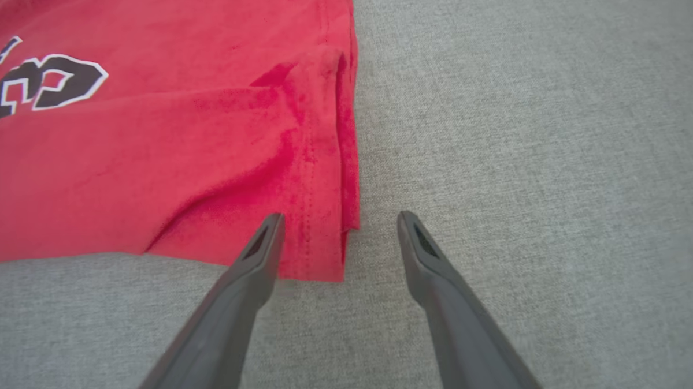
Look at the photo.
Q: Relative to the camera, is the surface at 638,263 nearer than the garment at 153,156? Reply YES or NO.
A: YES
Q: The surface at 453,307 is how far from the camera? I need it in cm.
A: Estimated at 6.7 centimetres.
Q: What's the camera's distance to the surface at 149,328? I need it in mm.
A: 113 millimetres or so.
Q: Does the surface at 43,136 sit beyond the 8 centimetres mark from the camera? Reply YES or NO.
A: YES
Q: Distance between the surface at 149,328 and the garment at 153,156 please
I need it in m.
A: It's about 0.079 metres.
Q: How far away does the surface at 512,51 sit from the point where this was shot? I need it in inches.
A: The surface at 512,51 sits about 5.9 inches away.
